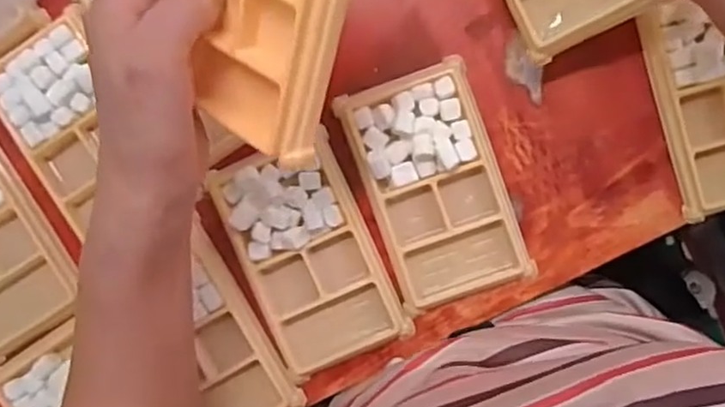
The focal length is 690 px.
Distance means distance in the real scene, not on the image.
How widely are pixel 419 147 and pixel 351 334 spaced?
12.2 cm

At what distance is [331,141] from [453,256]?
0.102 meters

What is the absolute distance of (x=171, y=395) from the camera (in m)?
0.337

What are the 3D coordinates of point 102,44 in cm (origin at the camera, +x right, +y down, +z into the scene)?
(-10.8, -6.6, 28.7)

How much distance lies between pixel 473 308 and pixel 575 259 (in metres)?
0.068

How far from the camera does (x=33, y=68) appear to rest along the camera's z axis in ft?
1.356

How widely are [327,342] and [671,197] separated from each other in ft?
0.735

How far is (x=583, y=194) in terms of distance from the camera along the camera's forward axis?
41.4cm

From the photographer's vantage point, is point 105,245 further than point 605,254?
No

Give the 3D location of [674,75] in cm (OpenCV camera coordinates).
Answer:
(18.0, -7.4, 39.8)

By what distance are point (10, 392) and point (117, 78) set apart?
24.8cm

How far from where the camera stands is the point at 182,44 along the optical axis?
0.952 feet

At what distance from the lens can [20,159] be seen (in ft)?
1.387

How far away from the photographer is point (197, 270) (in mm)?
416

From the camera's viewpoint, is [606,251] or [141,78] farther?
[606,251]

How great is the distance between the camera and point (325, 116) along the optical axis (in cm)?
41.8

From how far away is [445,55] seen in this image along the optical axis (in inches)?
16.30

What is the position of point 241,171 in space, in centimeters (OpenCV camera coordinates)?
(-7.1, -1.9, 40.5)

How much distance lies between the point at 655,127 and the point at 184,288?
0.285m

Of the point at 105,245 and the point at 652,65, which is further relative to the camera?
the point at 652,65

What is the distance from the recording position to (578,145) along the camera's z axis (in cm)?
41.1
